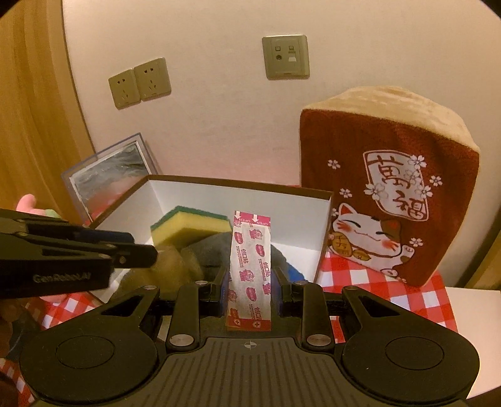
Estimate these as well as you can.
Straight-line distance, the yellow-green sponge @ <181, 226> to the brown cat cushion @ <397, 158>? around 27.2 cm
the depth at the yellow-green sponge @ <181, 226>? around 29.6 cm
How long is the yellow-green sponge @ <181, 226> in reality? around 10.4 cm
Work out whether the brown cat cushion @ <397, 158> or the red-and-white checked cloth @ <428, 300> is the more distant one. the red-and-white checked cloth
